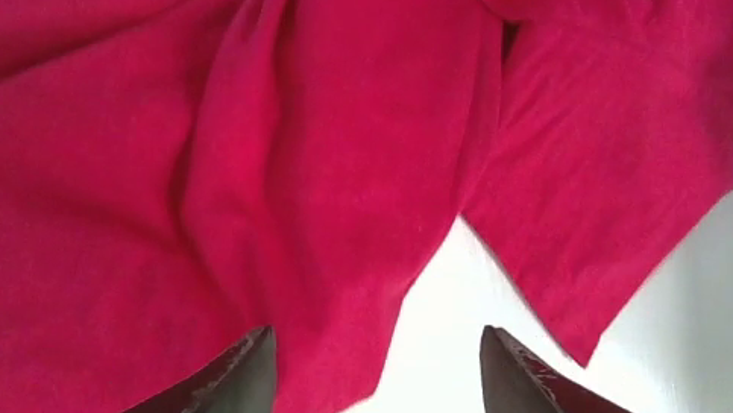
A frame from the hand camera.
Figure out whether the red t-shirt @ (x=287, y=128) lies left or right of the hand. Reply in plain English. -> Left for the red t-shirt @ (x=287, y=128).
What is the remaining forward travel for the fingers to reach the red t-shirt @ (x=287, y=128) in cm? No need to be exact. Reply in plain English. -> 10 centimeters more.
